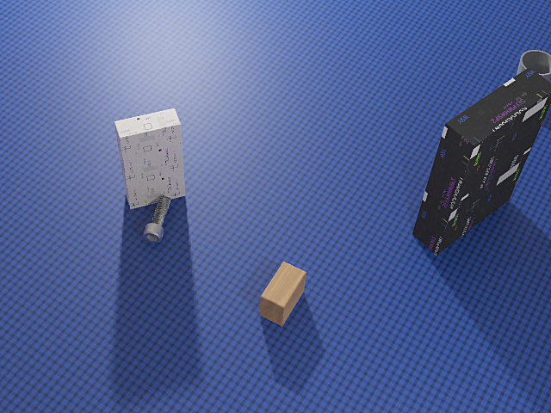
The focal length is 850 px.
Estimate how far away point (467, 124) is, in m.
1.201
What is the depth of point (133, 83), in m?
1.604
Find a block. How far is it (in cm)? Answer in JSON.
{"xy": [282, 293], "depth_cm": 127.0}
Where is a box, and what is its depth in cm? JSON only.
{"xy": [151, 157], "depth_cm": 133.9}
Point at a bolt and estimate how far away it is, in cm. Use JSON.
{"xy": [157, 220], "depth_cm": 138.5}
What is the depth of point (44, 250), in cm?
136.7
